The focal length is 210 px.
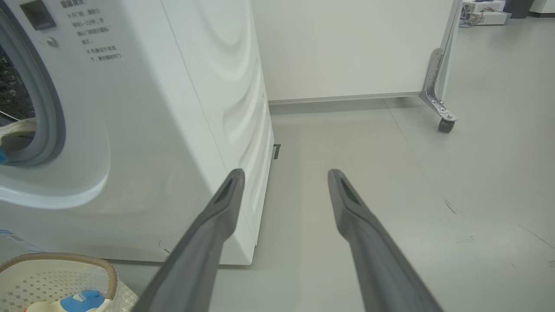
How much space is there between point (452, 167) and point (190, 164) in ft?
2.247

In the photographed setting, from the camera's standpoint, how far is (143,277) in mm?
455

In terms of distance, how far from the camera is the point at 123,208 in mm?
315

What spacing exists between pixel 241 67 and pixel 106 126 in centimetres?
28.0

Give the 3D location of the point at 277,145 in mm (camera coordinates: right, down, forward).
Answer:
(10, -100, 796)

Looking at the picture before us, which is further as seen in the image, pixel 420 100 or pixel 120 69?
pixel 420 100

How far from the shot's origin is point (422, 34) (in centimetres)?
66.5

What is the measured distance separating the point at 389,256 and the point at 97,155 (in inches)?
12.99

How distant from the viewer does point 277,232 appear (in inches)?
19.93

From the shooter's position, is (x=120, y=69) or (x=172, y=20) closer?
(x=120, y=69)

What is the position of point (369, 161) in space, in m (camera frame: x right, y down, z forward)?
(0.294, -0.031, 0.651)

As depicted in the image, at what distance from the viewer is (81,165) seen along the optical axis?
0.935 feet

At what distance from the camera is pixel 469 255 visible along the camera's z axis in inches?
15.69

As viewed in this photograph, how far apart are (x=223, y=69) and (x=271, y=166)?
1.327 feet

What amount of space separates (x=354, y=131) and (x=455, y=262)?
52.0 cm

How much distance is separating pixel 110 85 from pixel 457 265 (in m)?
0.594

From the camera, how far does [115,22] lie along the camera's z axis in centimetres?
15.5

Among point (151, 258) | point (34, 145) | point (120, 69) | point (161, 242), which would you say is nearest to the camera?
point (120, 69)

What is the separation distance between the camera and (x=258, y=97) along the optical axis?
0.547m

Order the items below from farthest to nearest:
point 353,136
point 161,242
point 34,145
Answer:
1. point 353,136
2. point 161,242
3. point 34,145

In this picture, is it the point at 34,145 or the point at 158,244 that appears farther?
the point at 158,244

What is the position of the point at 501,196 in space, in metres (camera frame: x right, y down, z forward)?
(0.552, 0.059, 0.486)

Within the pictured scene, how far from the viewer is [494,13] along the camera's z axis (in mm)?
2137
